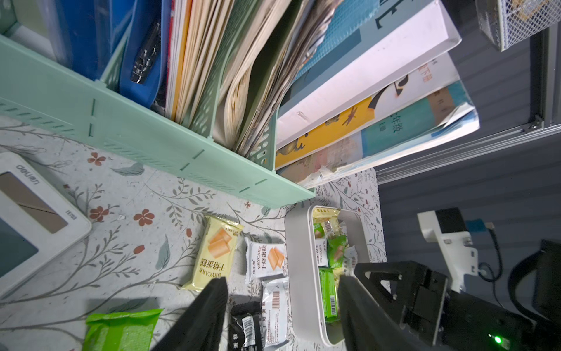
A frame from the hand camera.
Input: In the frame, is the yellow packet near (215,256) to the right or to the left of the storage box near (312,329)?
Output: left
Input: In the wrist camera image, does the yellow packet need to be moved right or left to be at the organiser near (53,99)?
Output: left
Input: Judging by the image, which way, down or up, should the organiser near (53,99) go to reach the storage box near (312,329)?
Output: down
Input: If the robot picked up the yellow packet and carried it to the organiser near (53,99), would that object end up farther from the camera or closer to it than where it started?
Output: closer
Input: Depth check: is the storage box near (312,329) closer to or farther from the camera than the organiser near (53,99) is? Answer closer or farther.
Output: farther
